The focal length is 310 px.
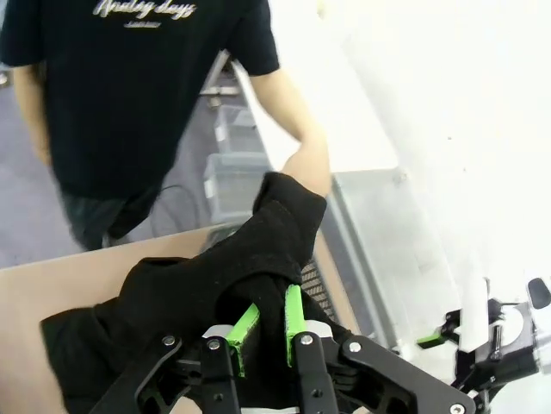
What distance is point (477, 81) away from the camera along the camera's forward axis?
1.21 metres

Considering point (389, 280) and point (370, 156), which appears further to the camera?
point (389, 280)

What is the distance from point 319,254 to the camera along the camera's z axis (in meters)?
0.81

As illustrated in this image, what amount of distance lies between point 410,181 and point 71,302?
1680 millimetres

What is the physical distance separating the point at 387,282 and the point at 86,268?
178.3cm

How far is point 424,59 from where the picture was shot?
1429mm

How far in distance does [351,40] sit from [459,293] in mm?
1699

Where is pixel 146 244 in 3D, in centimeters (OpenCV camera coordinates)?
(-27.1, 7.6, 62.4)

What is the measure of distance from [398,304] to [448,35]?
161.8 centimetres

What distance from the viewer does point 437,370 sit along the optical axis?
1.54m

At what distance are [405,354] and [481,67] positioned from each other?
5.783 ft

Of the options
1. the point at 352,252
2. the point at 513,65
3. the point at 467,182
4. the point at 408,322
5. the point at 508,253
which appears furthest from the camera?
the point at 352,252

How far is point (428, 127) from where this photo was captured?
4.926 feet

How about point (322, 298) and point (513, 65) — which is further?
point (513, 65)

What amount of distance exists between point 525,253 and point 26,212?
246.2 cm

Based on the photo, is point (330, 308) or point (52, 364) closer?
point (52, 364)

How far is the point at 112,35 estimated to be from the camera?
37.0cm

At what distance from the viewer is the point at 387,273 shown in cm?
187.6

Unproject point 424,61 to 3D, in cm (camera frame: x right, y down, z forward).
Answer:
(82.4, -80.3, 142.9)

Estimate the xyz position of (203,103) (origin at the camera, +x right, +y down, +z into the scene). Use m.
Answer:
(-0.478, -0.718, 1.997)

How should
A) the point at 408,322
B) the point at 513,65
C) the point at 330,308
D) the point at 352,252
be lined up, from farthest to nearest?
the point at 352,252 > the point at 408,322 > the point at 513,65 > the point at 330,308

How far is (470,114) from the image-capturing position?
1.28 metres

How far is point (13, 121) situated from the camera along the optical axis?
4.351 ft
